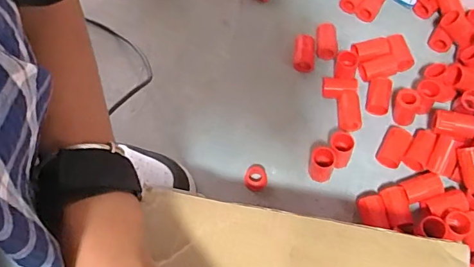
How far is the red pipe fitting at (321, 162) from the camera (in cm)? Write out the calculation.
Endpoints: (321, 145), (321, 182)
Physical span ~ 3.8 cm
Apparent span = 182 - 145 = 37 px
Focal length ~ 450 px
Depth = focal length * physical span / apparent span = 450 * 3.8 / 37 = 46.2 cm
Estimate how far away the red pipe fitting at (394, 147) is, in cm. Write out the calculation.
Endpoints: (403, 128), (383, 165)
Physical span ~ 4.5 cm
Apparent span = sqrt((403 - 383)**2 + (165 - 128)**2) = 42 px
Depth = focal length * physical span / apparent span = 450 * 4.5 / 42 = 48.2 cm
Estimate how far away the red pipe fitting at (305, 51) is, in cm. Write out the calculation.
Endpoints: (305, 34), (303, 72)
Physical span ~ 4.6 cm
Apparent span = sqrt((305 - 303)**2 + (72 - 34)**2) = 38 px
Depth = focal length * physical span / apparent span = 450 * 4.6 / 38 = 54.5 cm
